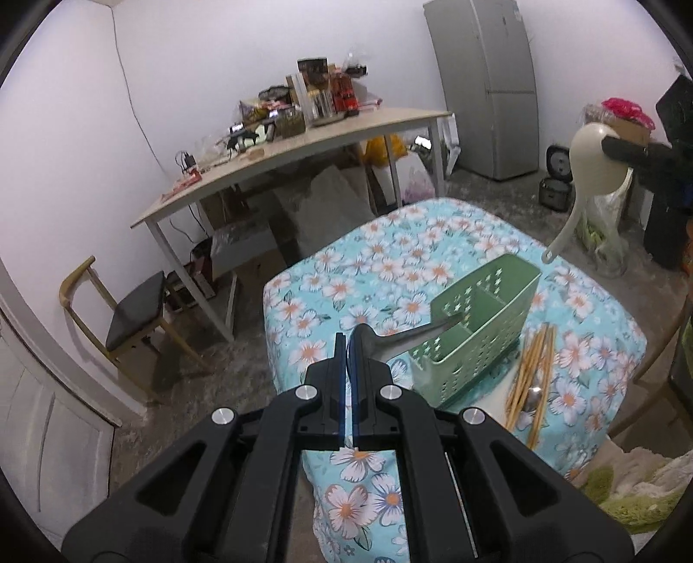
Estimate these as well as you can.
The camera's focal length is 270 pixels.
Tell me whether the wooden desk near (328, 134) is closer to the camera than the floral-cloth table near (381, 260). No.
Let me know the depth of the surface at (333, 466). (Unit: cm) Roughly 27.3 centimetres.
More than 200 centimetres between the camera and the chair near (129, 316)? No.
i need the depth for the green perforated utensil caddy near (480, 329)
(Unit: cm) About 22.5 centimetres.
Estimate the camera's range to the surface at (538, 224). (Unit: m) Its depth is about 1.317 metres.
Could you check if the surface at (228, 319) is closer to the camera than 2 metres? Yes.
